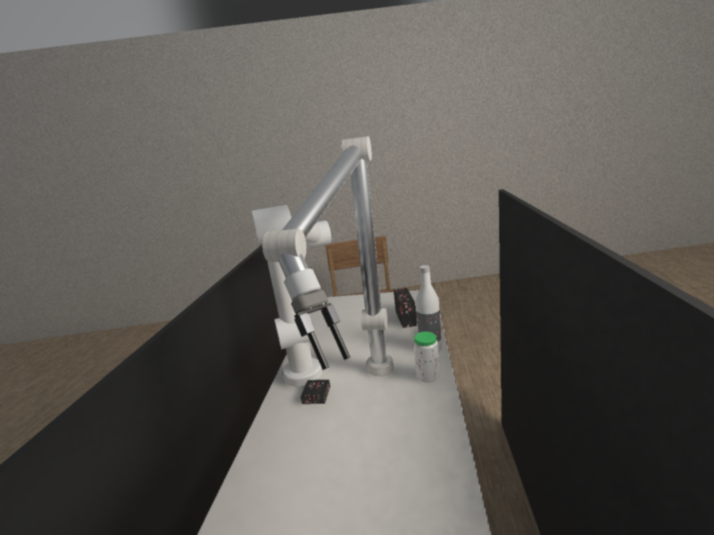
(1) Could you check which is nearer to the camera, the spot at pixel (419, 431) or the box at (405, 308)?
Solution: the spot at pixel (419, 431)
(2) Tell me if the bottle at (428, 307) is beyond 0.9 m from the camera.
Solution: yes
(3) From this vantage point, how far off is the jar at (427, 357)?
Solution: 1.175 m
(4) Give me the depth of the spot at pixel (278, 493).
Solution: 0.891 m
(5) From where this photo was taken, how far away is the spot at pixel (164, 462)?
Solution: 0.951 m
